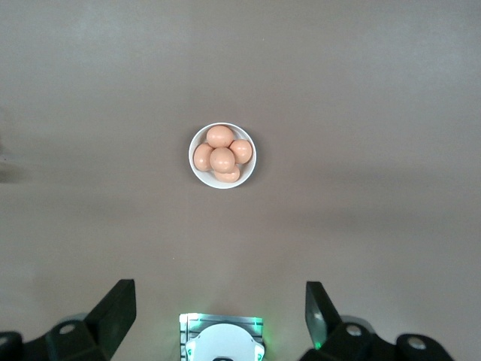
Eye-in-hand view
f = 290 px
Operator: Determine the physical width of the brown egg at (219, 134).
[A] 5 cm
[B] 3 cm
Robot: A
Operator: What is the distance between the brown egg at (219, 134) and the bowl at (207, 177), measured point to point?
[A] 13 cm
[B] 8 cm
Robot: B
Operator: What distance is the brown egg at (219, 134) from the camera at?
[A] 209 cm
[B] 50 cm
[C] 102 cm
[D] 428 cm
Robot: B
